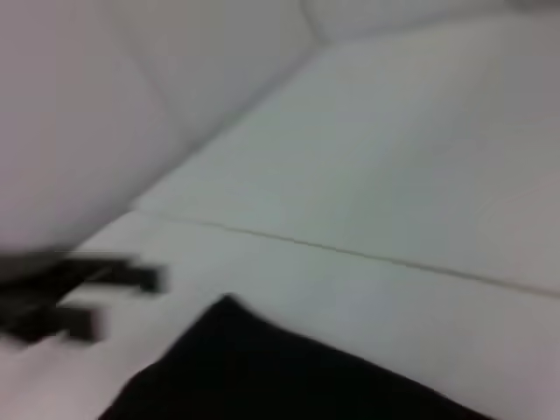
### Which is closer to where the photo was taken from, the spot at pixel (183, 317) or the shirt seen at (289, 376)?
shirt seen at (289, 376)

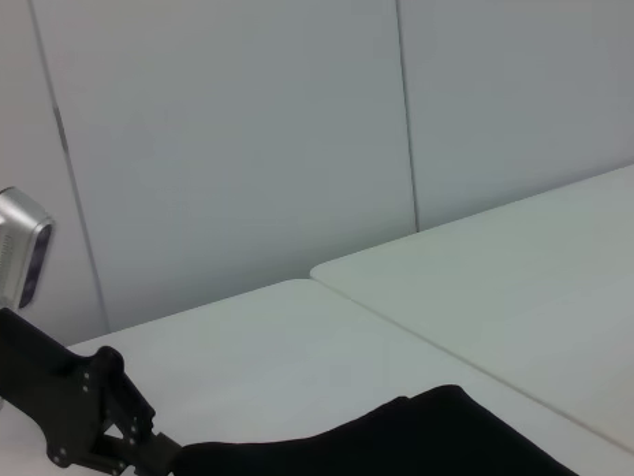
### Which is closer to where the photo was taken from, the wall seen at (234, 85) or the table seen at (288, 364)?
table

